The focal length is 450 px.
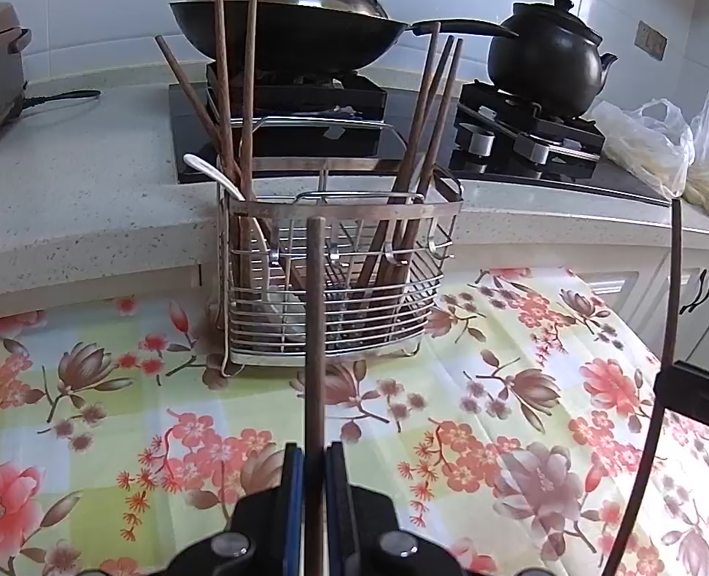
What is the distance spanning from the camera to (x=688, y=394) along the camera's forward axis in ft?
0.49

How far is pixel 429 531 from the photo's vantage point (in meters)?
0.25

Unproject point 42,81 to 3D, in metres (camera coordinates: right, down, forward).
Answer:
(-0.565, -0.417, 0.630)

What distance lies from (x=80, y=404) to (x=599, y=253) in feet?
2.11

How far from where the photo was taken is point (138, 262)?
0.31 metres

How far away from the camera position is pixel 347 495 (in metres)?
0.09

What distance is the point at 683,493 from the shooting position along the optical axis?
0.29 meters

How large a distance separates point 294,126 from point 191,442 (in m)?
0.39

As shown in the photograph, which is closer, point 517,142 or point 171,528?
point 171,528

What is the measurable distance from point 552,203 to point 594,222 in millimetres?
66

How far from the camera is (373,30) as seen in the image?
454 millimetres

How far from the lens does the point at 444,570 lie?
0.215 feet

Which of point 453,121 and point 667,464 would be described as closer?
point 667,464

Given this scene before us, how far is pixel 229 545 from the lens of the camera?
0.228 feet

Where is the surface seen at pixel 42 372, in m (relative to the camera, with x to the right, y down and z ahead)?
(-0.247, 0.060, 0.290)

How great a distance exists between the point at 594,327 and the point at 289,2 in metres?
0.50

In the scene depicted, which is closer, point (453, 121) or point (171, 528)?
point (171, 528)

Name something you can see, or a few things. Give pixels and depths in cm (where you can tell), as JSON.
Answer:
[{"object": "wok", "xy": [287, 21], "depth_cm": 41.2}, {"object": "wire utensil basket", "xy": [338, 298]}, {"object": "black pot", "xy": [546, 57], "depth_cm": 63.5}, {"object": "table", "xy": [25, 451], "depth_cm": 23.1}, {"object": "brown wooden chopstick", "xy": [314, 378], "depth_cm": 14.0}]
